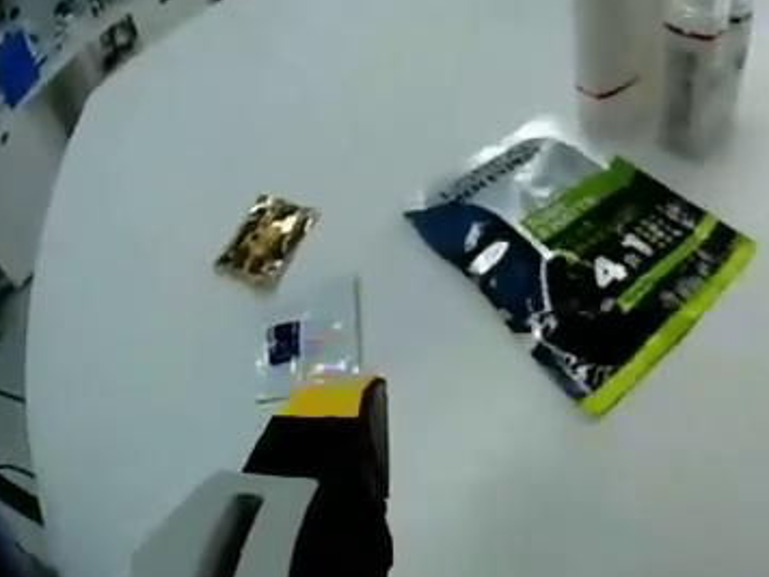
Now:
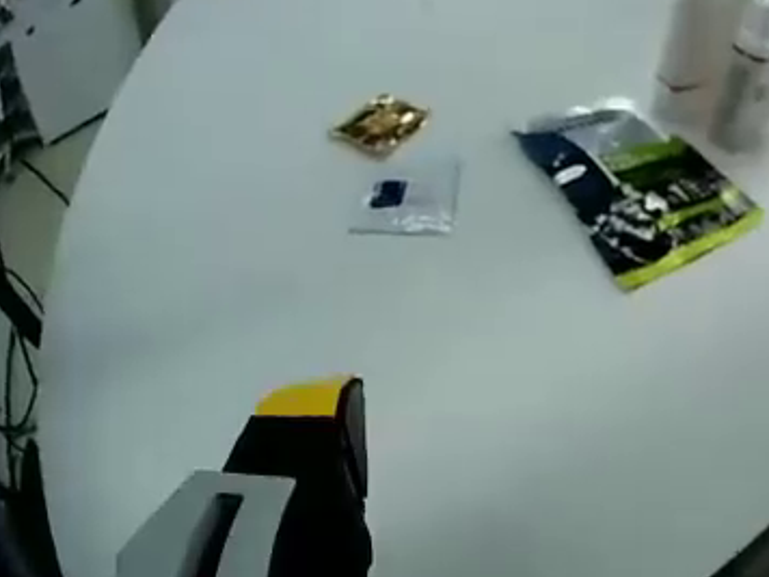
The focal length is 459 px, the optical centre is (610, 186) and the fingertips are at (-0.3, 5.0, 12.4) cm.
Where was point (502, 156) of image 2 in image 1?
[403, 253]
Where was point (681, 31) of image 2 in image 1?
[592, 18]
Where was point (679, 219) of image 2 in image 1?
[645, 288]
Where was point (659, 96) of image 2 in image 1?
[585, 108]
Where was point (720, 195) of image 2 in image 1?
[692, 233]
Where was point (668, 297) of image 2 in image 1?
[650, 410]
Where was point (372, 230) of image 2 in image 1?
[278, 397]
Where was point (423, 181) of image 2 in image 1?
[319, 315]
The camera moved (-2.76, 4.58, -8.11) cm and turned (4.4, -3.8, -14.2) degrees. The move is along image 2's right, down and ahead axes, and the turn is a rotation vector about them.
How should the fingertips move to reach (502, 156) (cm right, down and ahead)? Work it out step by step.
Same point in image 1: (403, 253)
Lens distortion: noticeable, but triangulation still works here
Without the rotation = (403, 253) rotated by (-4.4, 3.8, 14.2) degrees = (422, 238)
Shift in y = 238 - 156 = 82 px
Pixels from centre = 238 - 186 = 52 px
Depth = (focal length · move down - pixels from centre · move ahead) / shift = (459 · 4.58 - 52 · (-8.11)) / 82 = (2102.22 - (-421.72)) / 82 = 2523.94 / 82 = 30.8 cm
Right of the camera ≈ -7.4 cm
Down from the camera ≈ -2.1 cm
Offset = (right, down, depth) - fingertips = (-7.4, -2.1, 30.8) - (-0.3, 5.0, 12.4) = (-7.1, -7.1, 18.4) cm
Between the fingers? no
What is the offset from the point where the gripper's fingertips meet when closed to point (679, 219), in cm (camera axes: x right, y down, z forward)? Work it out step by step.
Same point in image 1: (645, 288)
Lens distortion: small
Without the rotation = (645, 288) rotated by (-4.4, 3.8, 14.2) degrees = (645, 336)
Shift in y = 336 - 219 = 117 px
Pixels from centre = 336 - 186 = 150 px
Depth = (focal length · move down - pixels from centre · move ahead) / shift = (459 · 4.58 - 150 · (-8.11)) / 117 = (2102.22 - (-1216.5)) / 117 = 3318.72 / 117 = 28.4 cm
Right of the camera = (x - centre x) · depth / focal length = (679 - 610) · 28.4 / 459 = 4.3 cm
Down from the camera = (y - centre y) · depth / focal length = (219 - 186) · 28.4 / 459 = 2.0 cm
Offset = (right, down, depth) - fingertips = (4.3, 2.0, 28.4) - (-0.3, 5.0, 12.4) = (4.6, -3.0, 16.0) cm
Between the fingers? no
